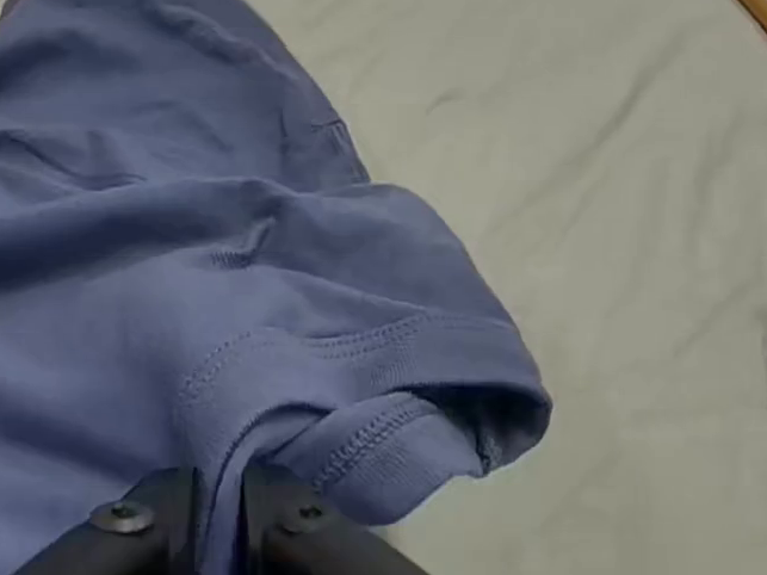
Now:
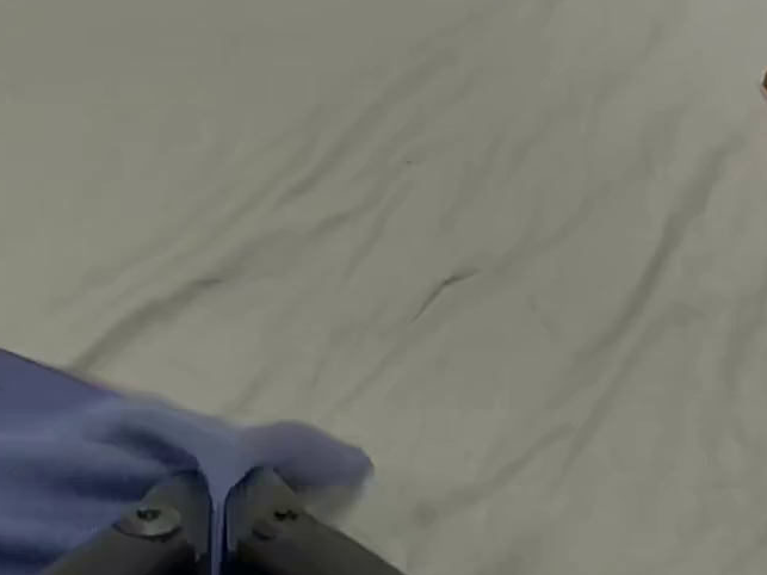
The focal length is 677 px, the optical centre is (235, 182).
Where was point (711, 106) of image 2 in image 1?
[679, 1]
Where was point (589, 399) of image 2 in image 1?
[569, 195]
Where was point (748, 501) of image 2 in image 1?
[723, 295]
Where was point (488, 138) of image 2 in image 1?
[473, 1]
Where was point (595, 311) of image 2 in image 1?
[572, 131]
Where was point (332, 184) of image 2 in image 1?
[334, 24]
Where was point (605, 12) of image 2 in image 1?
out of view
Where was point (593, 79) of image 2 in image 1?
out of view
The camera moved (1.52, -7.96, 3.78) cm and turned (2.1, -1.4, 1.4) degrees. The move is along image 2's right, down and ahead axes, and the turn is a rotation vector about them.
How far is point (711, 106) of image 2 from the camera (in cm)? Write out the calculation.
In image 1: (679, 1)
Lens distortion: too large to triangulate
Depth by eye ≈ 39.4 cm
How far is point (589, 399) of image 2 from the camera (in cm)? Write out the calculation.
In image 1: (569, 195)
Lens distortion: too large to triangulate
Depth by eye ≈ 25.6 cm
